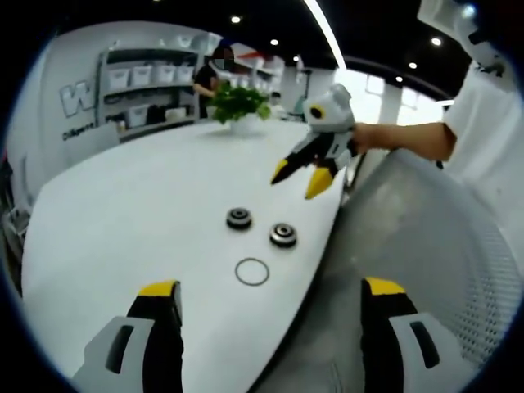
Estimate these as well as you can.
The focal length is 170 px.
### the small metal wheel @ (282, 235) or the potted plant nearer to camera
The small metal wheel.

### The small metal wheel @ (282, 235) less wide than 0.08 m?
Yes.

